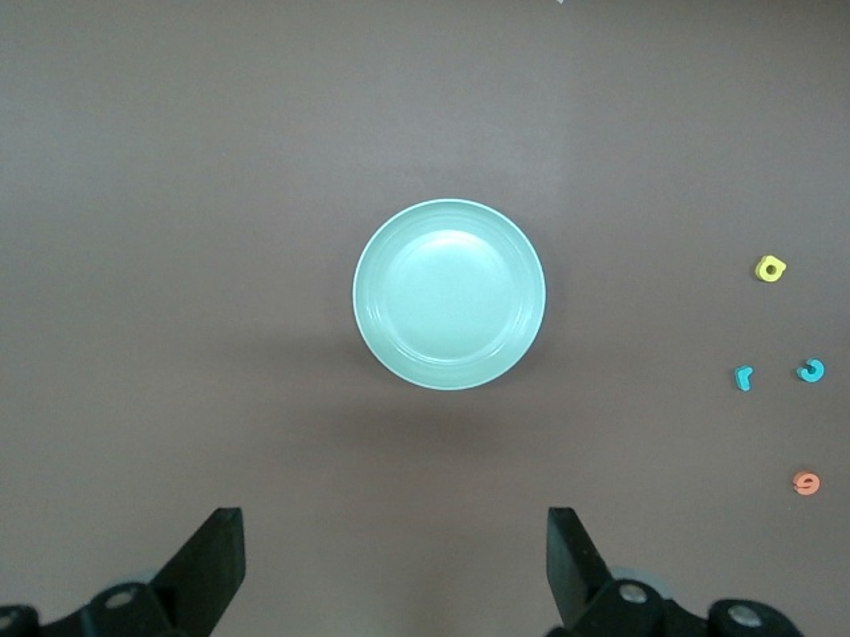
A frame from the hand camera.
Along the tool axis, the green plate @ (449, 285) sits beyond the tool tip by 38.9 cm.
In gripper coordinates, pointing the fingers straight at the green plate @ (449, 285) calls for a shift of 3.1 cm right and 6.9 cm up.
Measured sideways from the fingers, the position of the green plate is 3.1 cm right.
